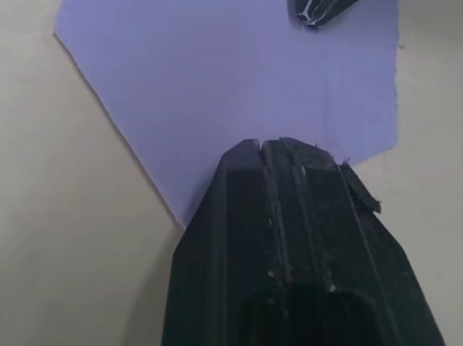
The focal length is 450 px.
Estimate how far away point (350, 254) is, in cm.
6.0
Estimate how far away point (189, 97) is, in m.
0.099
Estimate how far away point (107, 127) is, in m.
0.094
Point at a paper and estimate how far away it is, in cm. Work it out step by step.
Pixel: (175, 25)
Endpoints: (56, 23), (396, 123)
Apparent span = √((396 - 56)² + (123 - 23)²) = 354 px
Real span ≈ 8.7 cm
Distance from the camera = focal length × real span / apparent span = 450 × 8.7 / 354 = 11.1 cm
